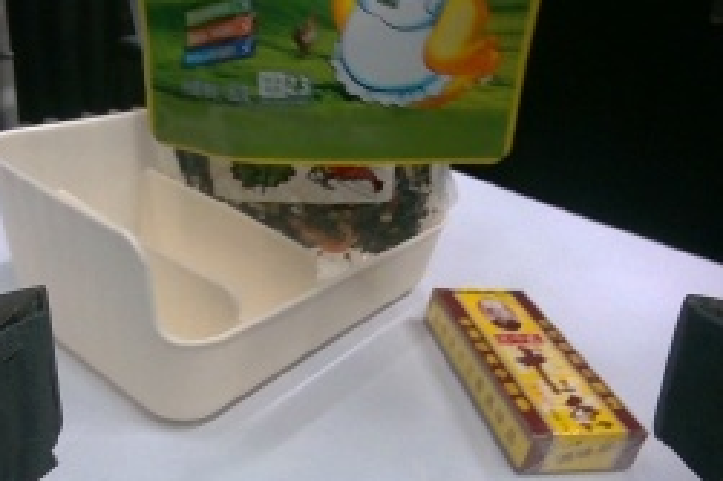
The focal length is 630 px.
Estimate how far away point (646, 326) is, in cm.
40.2
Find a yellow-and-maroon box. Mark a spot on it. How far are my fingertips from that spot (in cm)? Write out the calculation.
Where the fingertips would meet: at (353, 336), depth ~ 11.4 cm
Yellow-and-maroon box: at (566, 427), depth ~ 26.7 cm
Forward = object depth - fingertip depth = 26.7 - 11.4 = 15.3 cm
Right of the fingertips ~ 10.4 cm
Down from the fingertips ~ 4.9 cm
Distance = sqrt(forward**2 + right**2 + down**2) = sqrt(15.3**2 + 10.4**2 + 4.9**2) = 19.1 cm
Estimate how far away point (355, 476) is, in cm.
25.9
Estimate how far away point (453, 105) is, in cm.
24.0
